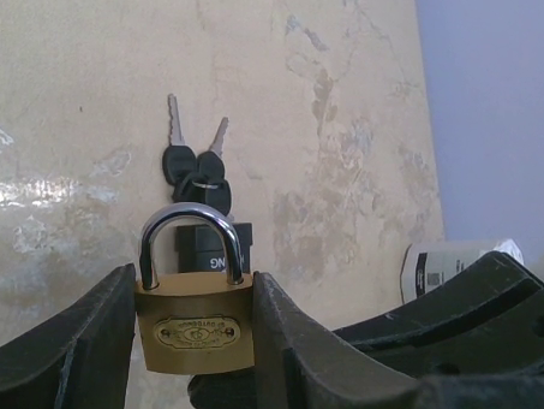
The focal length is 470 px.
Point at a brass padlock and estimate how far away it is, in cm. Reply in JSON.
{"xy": [193, 315], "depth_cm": 14.0}
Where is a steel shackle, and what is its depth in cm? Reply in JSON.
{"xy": [178, 211], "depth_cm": 13.7}
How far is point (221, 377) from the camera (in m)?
0.154
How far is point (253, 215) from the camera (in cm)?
37.5
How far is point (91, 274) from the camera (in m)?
0.269
